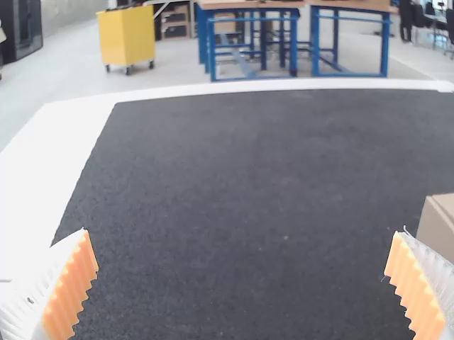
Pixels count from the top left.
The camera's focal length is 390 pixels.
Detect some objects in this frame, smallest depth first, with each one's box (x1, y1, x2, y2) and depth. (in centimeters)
1. brown cardboard box: [416, 193, 454, 264], 31.7 cm
2. blue metal workbench: [197, 4, 299, 81], 301.7 cm
3. yellow rolling cabinet: [96, 6, 155, 75], 433.4 cm
4. blue metal workbench: [310, 5, 391, 77], 459.2 cm
5. brown cardboard box: [161, 5, 189, 24], 672.2 cm
6. brown cardboard box: [161, 21, 189, 40], 688.1 cm

